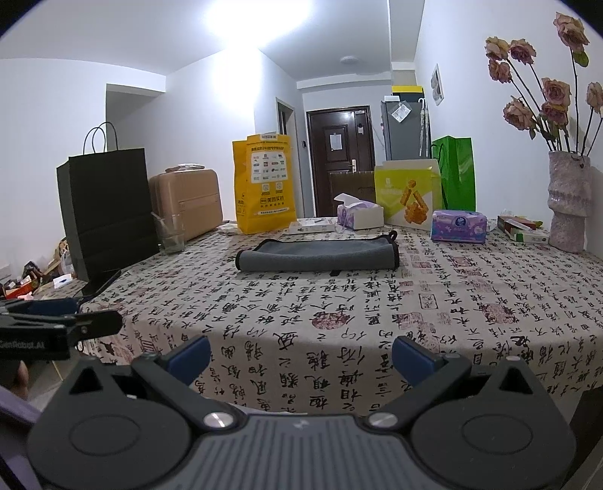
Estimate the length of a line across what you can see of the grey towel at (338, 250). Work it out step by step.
True size ≈ 28.8 cm
Edges: (237, 254), (398, 249)
Size in the image = √((398 - 237)² + (254 - 249)²) = 161 px
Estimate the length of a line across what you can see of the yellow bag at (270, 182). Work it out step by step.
True size ≈ 19.1 cm
Edges: (234, 186), (292, 181)
Size in the image = √((292 - 234)² + (186 - 181)²) = 58 px
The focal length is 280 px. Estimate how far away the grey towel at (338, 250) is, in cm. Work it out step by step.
Distance from the camera = focal length · true size / size in the image = 280 · 28.8 / 161 = 50.1 cm
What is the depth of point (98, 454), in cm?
3.5
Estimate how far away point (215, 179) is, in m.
0.993
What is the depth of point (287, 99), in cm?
389.0
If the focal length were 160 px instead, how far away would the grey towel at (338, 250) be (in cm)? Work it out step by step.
Distance from the camera = focal length · true size / size in the image = 160 · 28.8 / 161 = 28.6 cm
